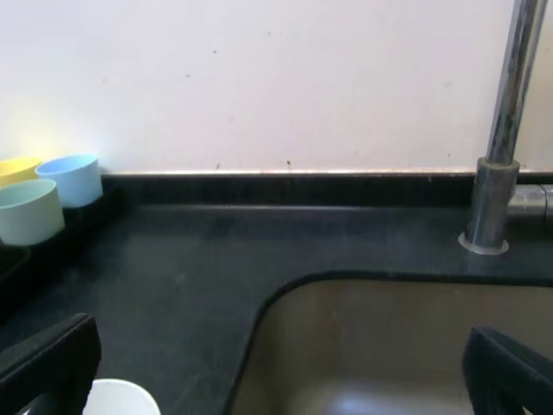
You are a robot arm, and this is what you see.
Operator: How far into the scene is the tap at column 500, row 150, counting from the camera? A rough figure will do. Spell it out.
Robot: Thirty-four centimetres
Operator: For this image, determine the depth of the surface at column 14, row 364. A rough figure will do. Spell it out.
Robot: Seven centimetres
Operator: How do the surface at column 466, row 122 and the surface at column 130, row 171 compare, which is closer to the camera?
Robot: The surface at column 466, row 122
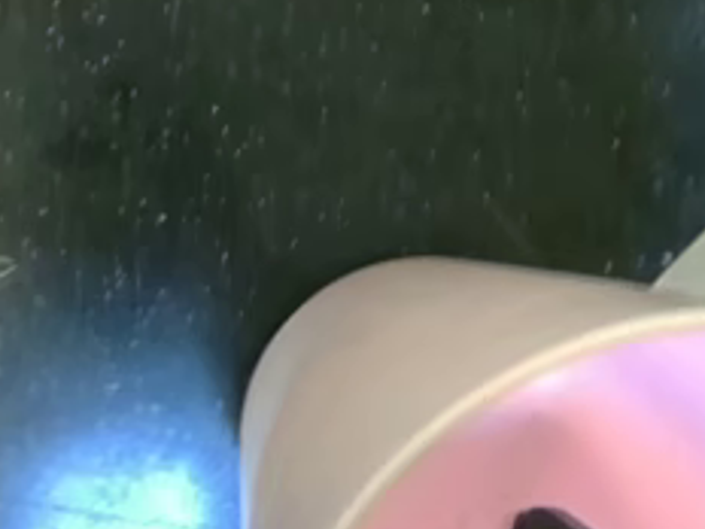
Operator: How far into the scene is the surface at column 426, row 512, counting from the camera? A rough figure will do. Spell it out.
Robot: Seventeen centimetres
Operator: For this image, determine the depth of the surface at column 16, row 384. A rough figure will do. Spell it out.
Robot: Fifteen centimetres
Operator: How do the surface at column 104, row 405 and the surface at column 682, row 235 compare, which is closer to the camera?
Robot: The surface at column 104, row 405
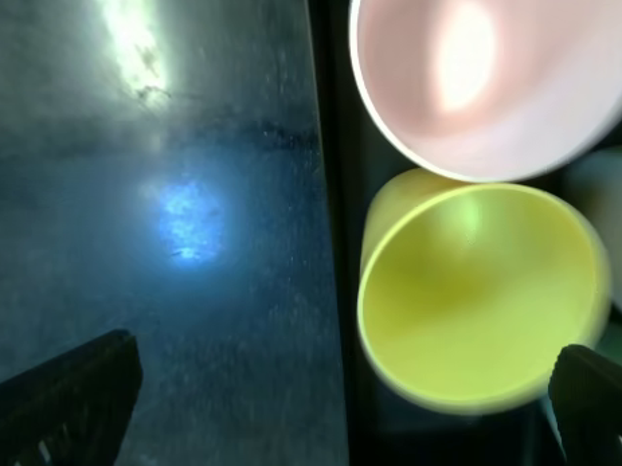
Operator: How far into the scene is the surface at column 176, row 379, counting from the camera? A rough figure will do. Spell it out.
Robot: Twenty-three centimetres
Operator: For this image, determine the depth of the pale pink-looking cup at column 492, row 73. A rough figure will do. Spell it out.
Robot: Eighteen centimetres
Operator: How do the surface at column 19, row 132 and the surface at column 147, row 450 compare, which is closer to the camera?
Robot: The surface at column 19, row 132
